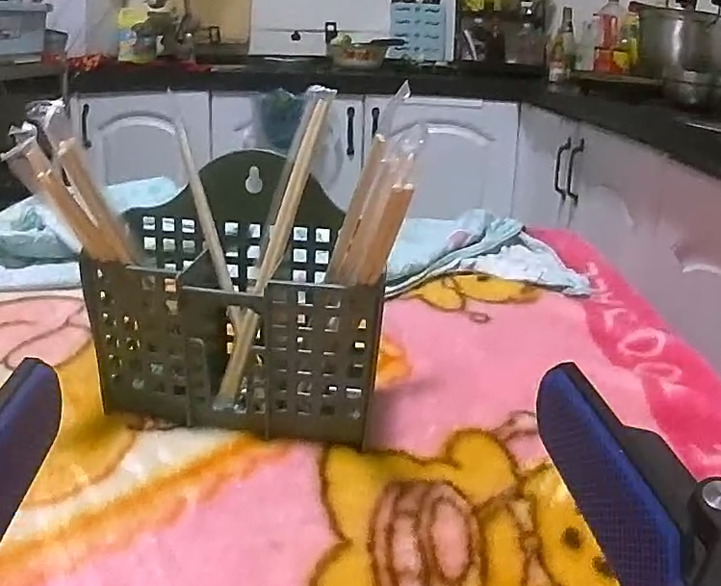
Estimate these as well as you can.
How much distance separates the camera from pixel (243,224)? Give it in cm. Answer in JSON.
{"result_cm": 37.9}

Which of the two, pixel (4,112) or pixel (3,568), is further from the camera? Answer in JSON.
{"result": "pixel (4,112)"}

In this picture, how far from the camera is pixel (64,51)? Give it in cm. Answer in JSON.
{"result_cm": 153.9}

